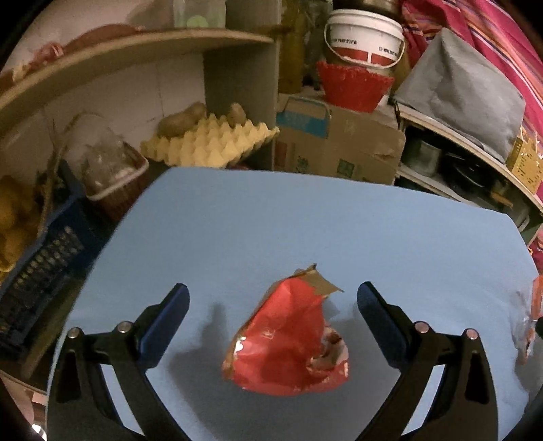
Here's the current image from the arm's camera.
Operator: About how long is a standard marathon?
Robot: About 42 kilometres
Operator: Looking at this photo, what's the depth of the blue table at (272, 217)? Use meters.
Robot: 0.209 m or so.
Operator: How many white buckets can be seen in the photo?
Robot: There is one white bucket, near the top.
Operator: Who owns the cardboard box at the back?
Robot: I can't tell from the photo who owns the box.
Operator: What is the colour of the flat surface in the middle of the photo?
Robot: The flat surface is a pale blue-grey.
